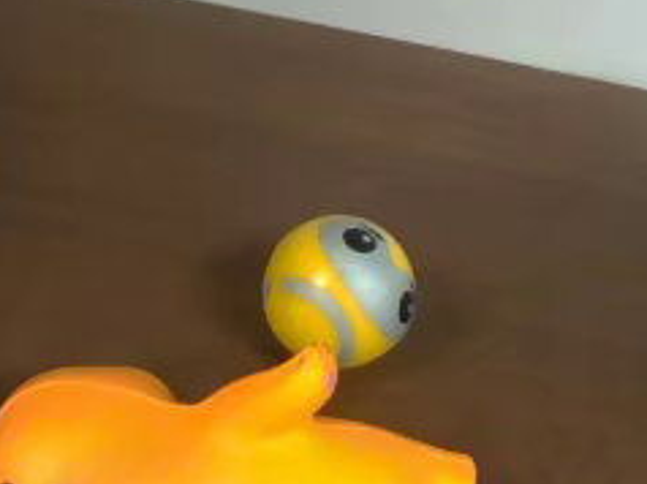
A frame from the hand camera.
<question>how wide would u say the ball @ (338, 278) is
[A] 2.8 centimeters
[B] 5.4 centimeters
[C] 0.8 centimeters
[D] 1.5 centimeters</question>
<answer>[B]</answer>
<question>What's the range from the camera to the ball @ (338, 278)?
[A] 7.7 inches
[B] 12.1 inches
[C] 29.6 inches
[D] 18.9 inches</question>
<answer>[B]</answer>
